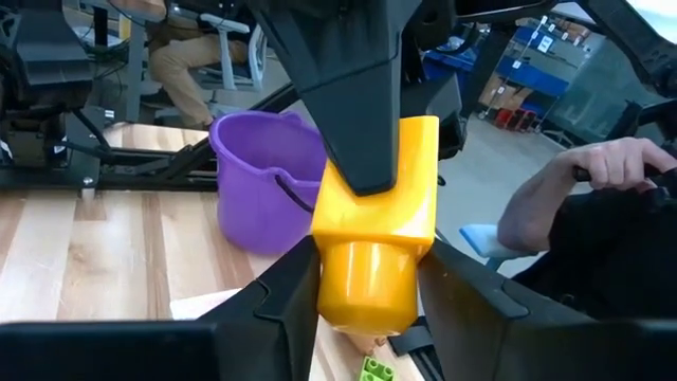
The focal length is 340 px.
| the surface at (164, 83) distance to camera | 2.135 m |
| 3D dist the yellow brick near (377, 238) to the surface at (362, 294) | 0.015 m |
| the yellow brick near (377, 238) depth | 0.092 m |
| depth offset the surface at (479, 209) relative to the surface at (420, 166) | 2.818 m |
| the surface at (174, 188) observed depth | 0.470 m |
